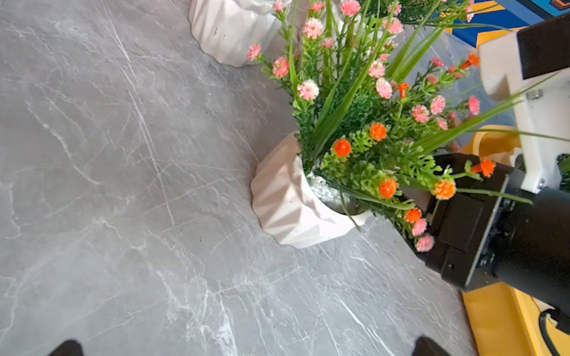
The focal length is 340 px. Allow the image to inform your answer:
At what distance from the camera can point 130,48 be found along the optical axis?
298mm

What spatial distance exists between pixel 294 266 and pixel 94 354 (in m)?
0.167

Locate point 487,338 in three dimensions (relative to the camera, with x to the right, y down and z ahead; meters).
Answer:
(0.192, 0.144, 0.352)

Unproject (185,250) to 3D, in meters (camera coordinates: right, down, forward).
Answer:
(-0.082, 0.055, 0.266)

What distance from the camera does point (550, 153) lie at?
20.8cm

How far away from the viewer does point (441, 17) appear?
328 millimetres

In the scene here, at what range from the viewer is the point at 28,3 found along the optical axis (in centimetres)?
26.6

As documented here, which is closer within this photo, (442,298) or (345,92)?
(345,92)

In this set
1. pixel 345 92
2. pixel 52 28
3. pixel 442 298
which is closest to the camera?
pixel 345 92

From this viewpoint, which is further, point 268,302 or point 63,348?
point 268,302

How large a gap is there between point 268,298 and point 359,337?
3.68 inches

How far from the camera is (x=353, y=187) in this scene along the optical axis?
21.6 centimetres

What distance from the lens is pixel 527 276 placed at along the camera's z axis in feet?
0.645

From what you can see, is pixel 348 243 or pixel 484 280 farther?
pixel 348 243

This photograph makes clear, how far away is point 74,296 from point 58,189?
7.4 centimetres

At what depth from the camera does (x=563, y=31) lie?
196mm

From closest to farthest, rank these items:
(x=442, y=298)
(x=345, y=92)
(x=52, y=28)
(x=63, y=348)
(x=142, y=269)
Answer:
(x=63, y=348) → (x=345, y=92) → (x=142, y=269) → (x=52, y=28) → (x=442, y=298)

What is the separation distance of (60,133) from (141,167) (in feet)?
0.216

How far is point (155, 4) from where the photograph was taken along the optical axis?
0.327 m

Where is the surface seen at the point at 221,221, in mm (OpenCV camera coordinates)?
(-57, 35, 288)

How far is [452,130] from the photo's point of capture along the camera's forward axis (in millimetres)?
200

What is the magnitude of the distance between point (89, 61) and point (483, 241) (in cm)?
31.8

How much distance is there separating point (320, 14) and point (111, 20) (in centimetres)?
20.9
